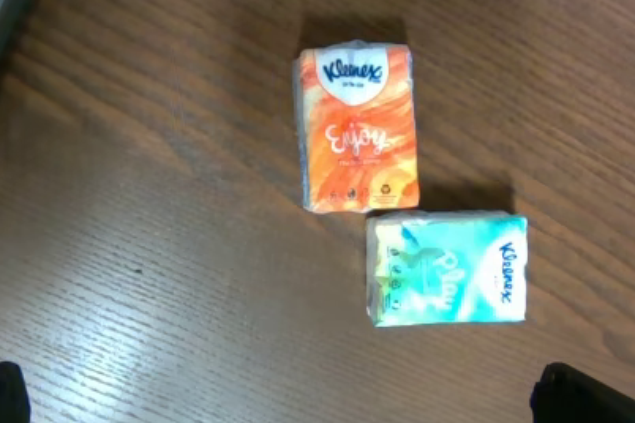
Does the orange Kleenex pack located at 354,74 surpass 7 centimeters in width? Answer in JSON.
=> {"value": false}
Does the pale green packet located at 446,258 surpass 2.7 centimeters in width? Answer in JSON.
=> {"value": true}
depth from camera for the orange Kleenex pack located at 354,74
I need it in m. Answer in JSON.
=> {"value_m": 0.229}
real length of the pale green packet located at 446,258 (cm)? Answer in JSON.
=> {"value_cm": 7.3}
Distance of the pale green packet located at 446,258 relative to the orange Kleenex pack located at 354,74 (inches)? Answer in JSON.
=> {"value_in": 3.7}
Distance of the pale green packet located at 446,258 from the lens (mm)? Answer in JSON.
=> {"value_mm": 237}
